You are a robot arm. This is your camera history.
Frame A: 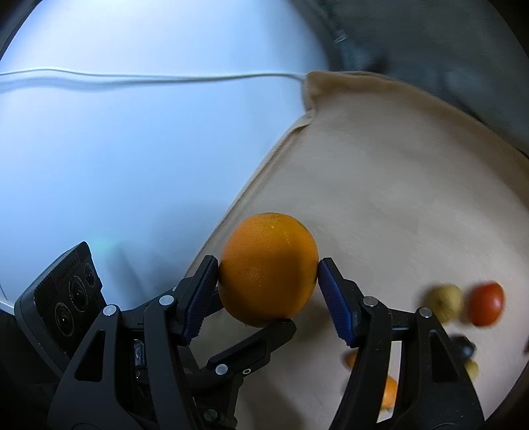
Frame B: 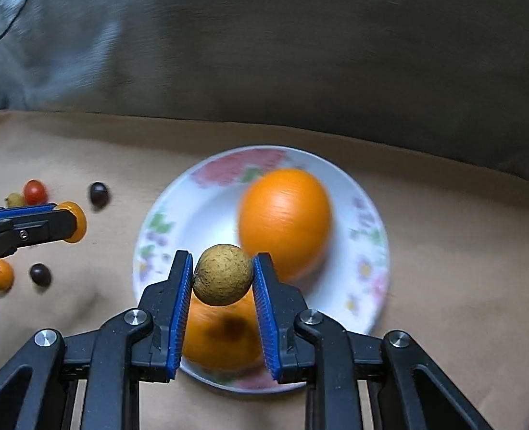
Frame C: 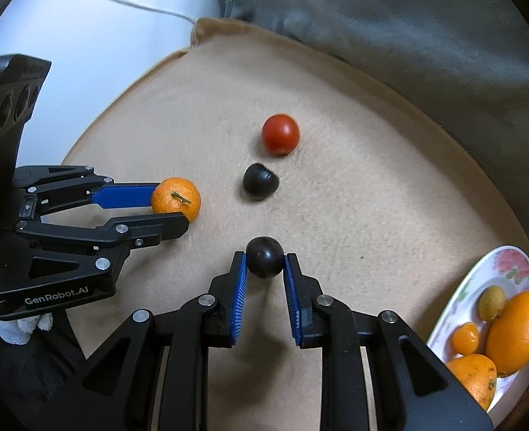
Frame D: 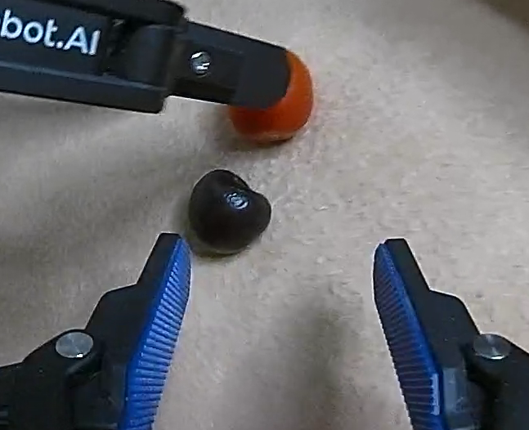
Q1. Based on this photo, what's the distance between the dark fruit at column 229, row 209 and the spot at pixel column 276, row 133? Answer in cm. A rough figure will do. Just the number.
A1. 3

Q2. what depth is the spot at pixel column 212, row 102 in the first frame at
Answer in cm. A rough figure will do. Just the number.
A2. 18

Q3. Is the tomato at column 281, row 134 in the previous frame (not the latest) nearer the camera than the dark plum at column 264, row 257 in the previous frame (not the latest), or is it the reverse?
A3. dark plum

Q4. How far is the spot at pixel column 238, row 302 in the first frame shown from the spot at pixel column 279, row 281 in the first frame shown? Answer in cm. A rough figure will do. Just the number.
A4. 3

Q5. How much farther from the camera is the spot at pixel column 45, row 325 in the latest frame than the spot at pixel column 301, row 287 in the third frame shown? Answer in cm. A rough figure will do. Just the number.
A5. 10

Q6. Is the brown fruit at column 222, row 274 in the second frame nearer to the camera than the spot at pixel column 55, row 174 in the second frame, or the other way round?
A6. brown fruit at column 222, row 274 in the second frame

